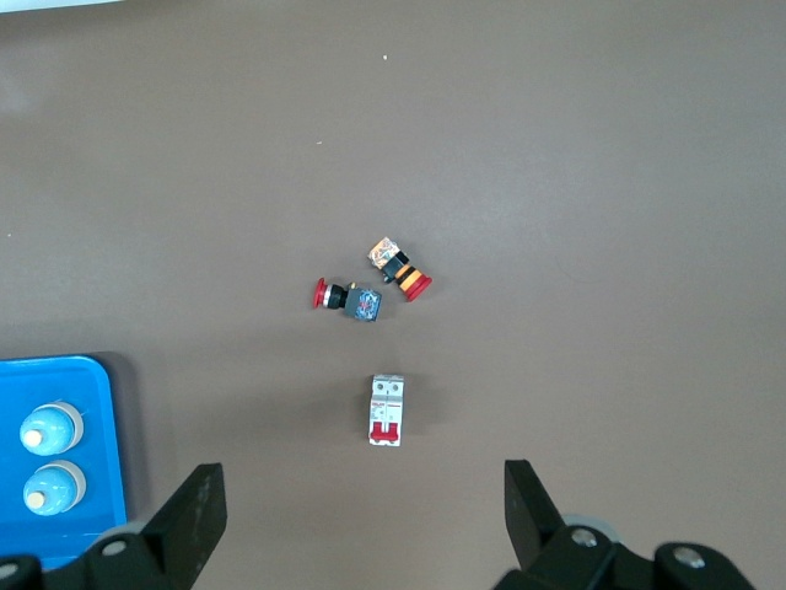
Measured from the fingertips, the white circuit breaker seen at (386, 412) is 37.2 centimeters away.
